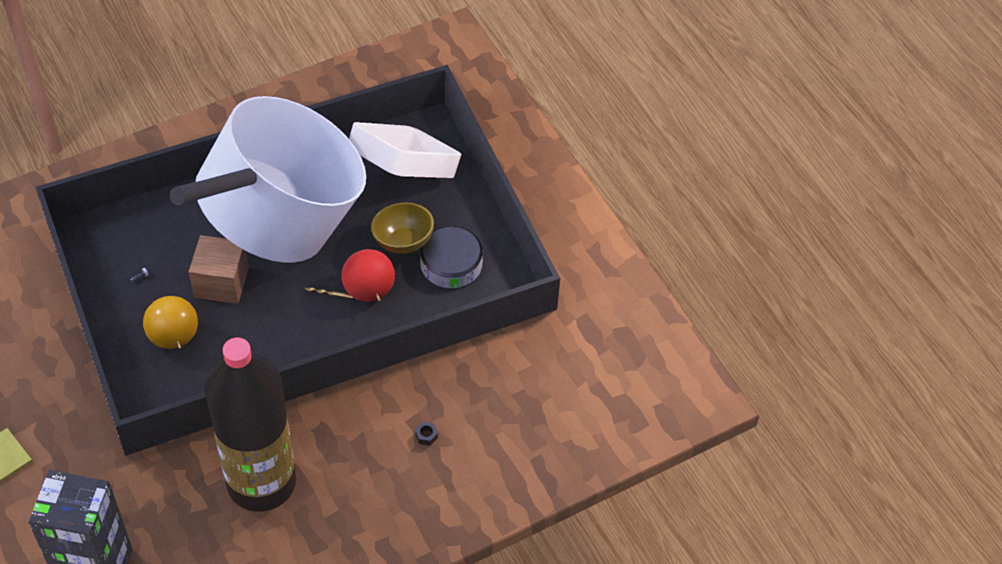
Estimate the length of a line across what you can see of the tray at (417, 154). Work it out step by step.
Actual span ~ 15.3 cm
Endpoints: (349, 137), (457, 164)
Span in pixels = sqrt((457 - 349)**2 + (164 - 137)**2) = 111 px
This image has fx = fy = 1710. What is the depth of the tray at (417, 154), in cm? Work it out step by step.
Depth = focal length * actual span / span in pixels = 1710 * 15.3 / 111 = 235.7 cm
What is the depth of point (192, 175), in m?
2.407
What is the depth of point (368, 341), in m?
2.182
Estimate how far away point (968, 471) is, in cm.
291.7
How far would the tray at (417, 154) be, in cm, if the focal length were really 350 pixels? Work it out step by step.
Depth = focal length * actual span / span in pixels = 350 * 15.3 / 111 = 48.2 cm
